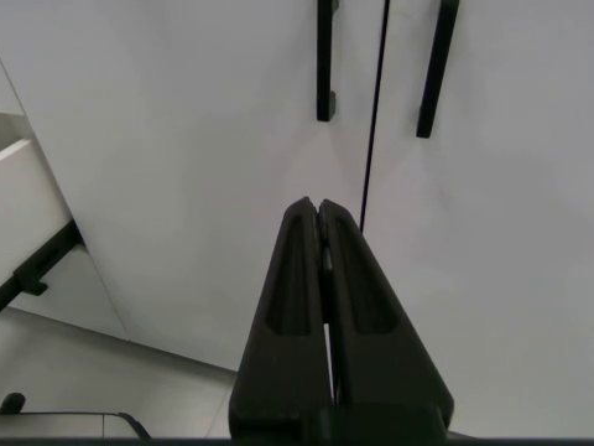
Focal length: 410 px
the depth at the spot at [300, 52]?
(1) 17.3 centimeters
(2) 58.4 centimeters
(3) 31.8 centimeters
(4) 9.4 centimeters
3
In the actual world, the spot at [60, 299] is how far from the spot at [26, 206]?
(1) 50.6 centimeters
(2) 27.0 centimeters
2
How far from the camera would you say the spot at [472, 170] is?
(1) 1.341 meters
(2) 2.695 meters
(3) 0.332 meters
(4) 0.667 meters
3
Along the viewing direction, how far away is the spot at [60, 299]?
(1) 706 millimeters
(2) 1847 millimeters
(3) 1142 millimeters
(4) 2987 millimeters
1
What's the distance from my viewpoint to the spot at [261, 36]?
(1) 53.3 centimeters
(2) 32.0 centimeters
2
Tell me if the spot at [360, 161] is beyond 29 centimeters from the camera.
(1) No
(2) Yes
2
